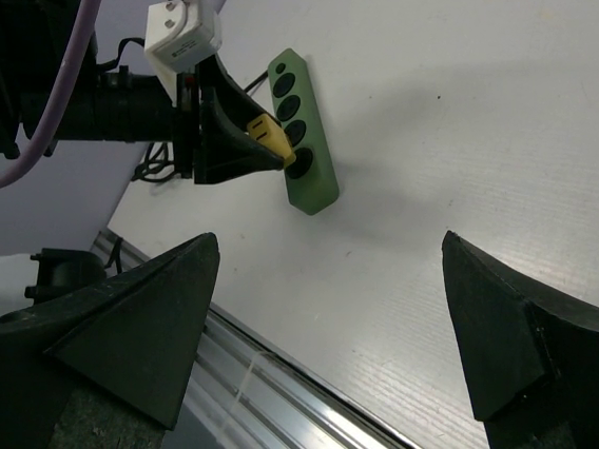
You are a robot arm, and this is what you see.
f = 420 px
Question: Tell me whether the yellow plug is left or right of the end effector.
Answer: left

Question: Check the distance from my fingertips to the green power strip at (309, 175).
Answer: approximately 11.1 in

